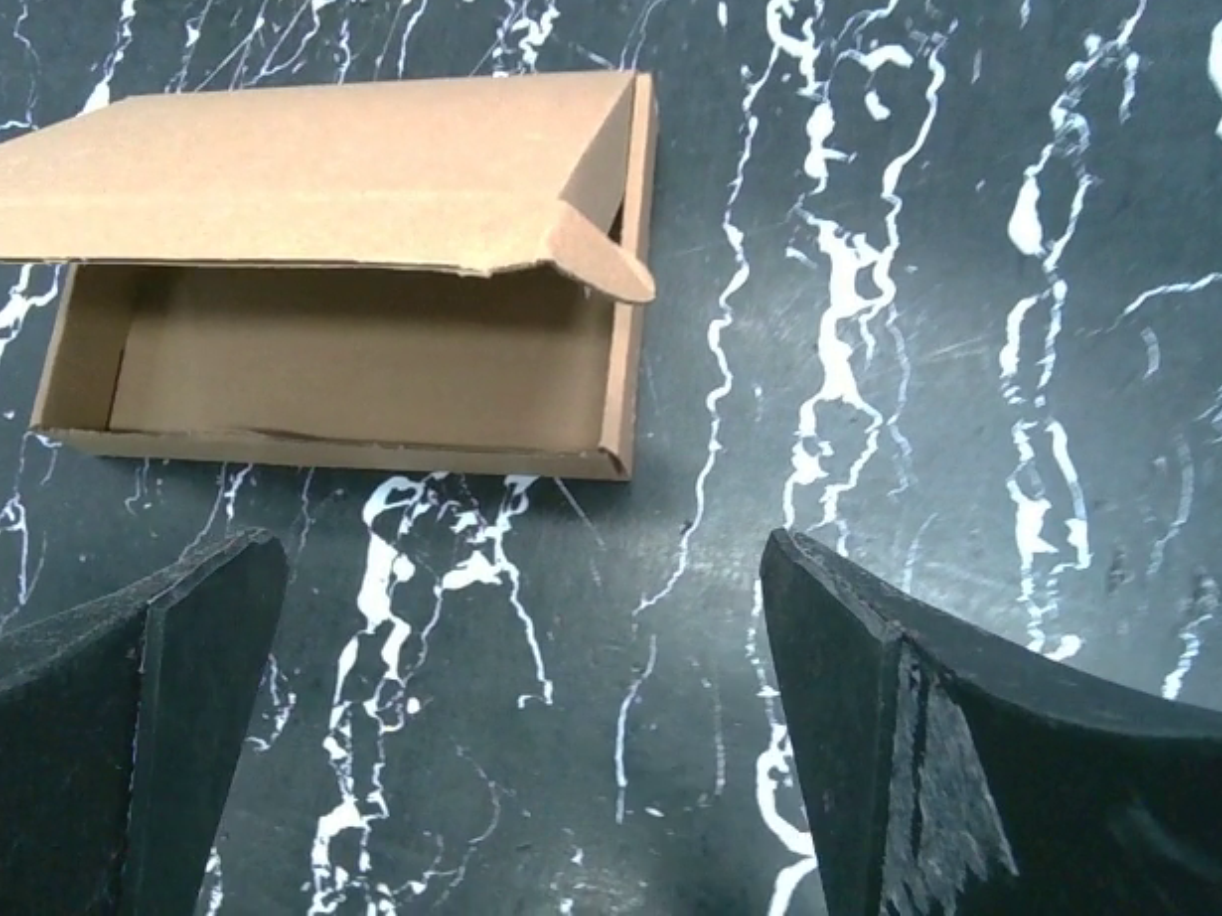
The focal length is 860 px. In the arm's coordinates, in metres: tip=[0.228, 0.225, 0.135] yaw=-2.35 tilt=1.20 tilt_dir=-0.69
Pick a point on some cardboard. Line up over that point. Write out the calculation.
Cardboard: pixel (358, 289)
Where the gripper would land: (620, 629)
Offset right in the image: about -0.091 m
Offset up in the image: about 0.124 m
Image right, in the arm's axes = (cos(yaw), sin(yaw)) = (cos(-2.35), sin(-2.35)) = (-0.703, -0.711)
Image up, in the arm's axes = (-sin(yaw), cos(yaw)) = (0.711, -0.703)
Move = offset right * image right + offset up * image up = -0.091 * (-0.703, -0.711) + 0.124 * (0.711, -0.703) = (0.152, -0.022) m
New position = tip + move = (0.228, 0.225) + (0.152, -0.022) = (0.380, 0.203) m
Distance to move = sqrt(0.152^2 + (-0.022)^2) = 0.154 m
Lined up already (within 0.02 m)? 0.154 >= 0.02, so no
